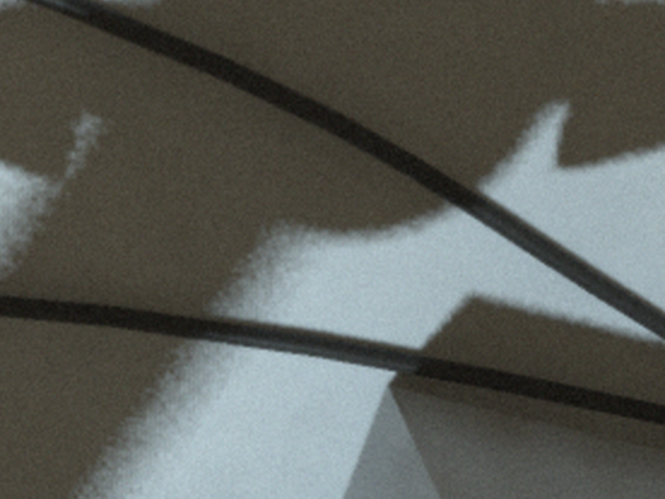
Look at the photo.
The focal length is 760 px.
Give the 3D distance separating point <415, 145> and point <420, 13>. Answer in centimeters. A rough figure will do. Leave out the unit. 3
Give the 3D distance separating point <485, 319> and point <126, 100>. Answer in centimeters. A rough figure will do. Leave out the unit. 9
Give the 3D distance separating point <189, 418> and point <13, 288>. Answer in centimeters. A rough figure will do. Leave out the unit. 5
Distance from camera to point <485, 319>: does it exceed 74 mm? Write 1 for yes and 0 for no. 1
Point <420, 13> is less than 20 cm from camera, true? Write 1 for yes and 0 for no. 1
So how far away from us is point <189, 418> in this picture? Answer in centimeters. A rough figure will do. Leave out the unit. 17
